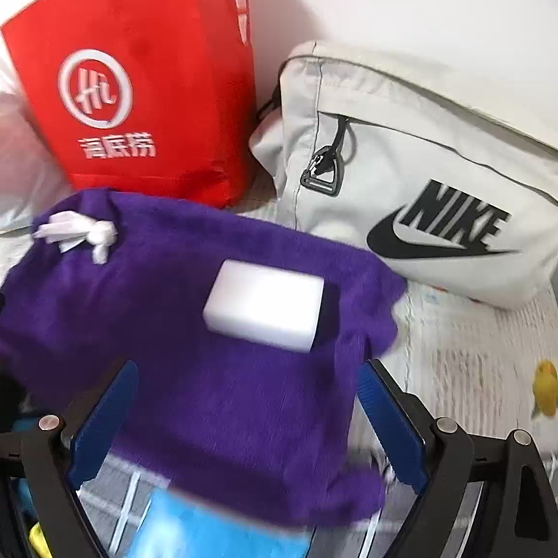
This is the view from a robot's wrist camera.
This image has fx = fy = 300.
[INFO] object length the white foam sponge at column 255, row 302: 3.1 inches.
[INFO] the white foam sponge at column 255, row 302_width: 2.2 inches.
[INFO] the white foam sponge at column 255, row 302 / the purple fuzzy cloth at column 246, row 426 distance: 3.5 inches.
